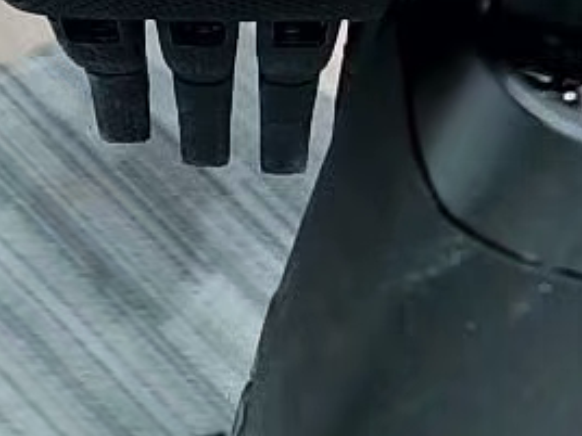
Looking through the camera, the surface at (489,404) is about 0.071 m away.
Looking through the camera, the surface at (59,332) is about 0.536 m away.
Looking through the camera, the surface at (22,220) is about 0.545 m away.
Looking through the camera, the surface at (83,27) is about 0.116 m away.
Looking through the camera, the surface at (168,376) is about 0.542 m away.
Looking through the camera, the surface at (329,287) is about 0.076 m away.
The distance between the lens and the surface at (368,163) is 0.067 m.
